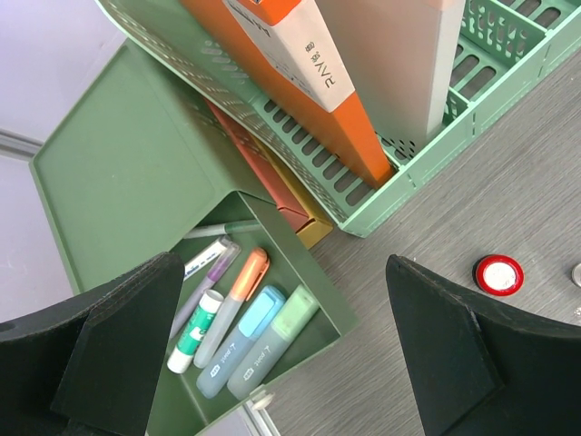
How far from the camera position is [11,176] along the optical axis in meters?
0.52

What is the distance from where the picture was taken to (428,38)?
0.23 meters

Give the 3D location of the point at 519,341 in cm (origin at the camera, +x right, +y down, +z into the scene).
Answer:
(4.2, 2.2, 6.5)

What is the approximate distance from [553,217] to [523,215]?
0.03 meters

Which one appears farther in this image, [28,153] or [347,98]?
[28,153]

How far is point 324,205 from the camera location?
0.36 metres

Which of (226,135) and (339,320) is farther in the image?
(226,135)

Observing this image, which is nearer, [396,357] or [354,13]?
[354,13]

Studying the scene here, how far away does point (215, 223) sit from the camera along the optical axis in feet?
1.08

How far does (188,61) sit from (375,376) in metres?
0.40

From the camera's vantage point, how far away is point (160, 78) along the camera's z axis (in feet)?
0.99

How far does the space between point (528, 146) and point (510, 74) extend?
0.323 ft

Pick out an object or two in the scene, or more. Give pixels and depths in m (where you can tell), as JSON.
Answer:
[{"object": "pale binder", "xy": [399, 54], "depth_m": 0.271}, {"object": "open green drawer", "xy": [313, 273], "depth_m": 0.266}, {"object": "orange binder", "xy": [300, 82]}, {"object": "green file rack", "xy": [443, 152], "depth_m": 0.359}, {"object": "white-and-green stick", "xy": [195, 331], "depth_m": 0.318}, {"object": "flat green box", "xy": [137, 154], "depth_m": 0.303}]

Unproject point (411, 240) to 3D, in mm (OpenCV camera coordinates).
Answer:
(137, 23, 405)

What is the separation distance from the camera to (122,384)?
0.10 metres

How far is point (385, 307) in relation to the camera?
0.41 meters

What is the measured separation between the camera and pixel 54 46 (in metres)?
0.50

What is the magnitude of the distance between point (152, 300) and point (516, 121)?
1.329 ft
